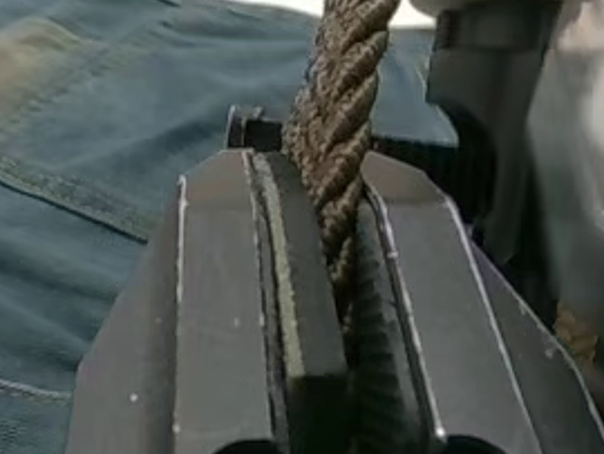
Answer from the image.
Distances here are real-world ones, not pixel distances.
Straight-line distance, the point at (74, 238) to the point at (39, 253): 1.4cm.
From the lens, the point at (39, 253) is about 26.8cm away.
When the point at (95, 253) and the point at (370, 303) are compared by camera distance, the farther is the point at (95, 253).
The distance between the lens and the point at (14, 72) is 37.0cm.
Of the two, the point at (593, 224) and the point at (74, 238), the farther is the point at (74, 238).
